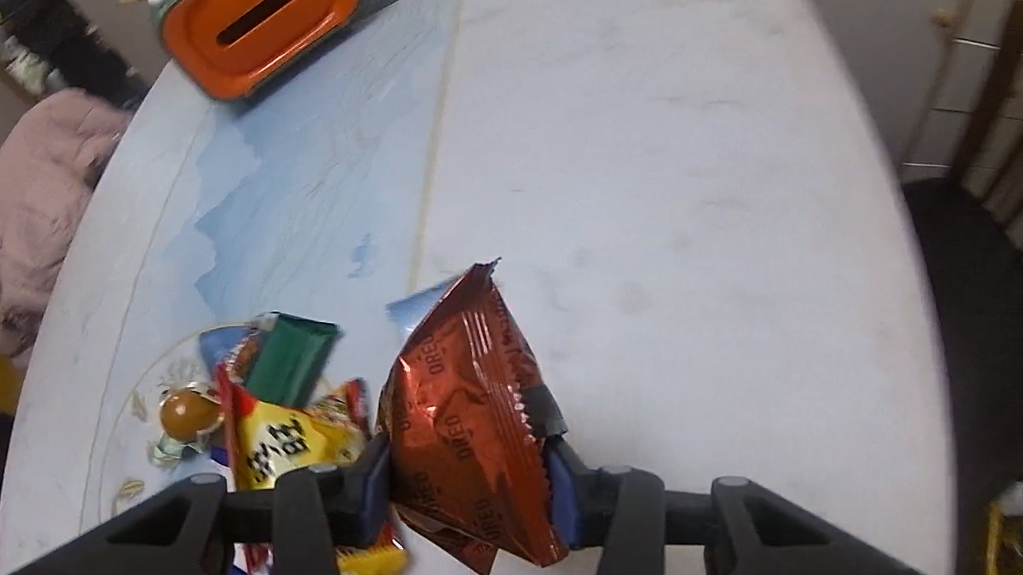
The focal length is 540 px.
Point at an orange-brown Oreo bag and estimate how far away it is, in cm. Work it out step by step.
Pixel: (467, 411)
Opposite edges: (389, 437), (556, 407)
Span in the image = sqrt((556 - 389)^2 + (437 - 407)^2) = 170 px
Real span: about 4.1 cm
Depth = focal length * real span / span in the image = 540 * 4.1 / 170 = 13.0 cm
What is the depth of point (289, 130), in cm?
44.3
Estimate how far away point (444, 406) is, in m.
0.126
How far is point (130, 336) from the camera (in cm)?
40.5
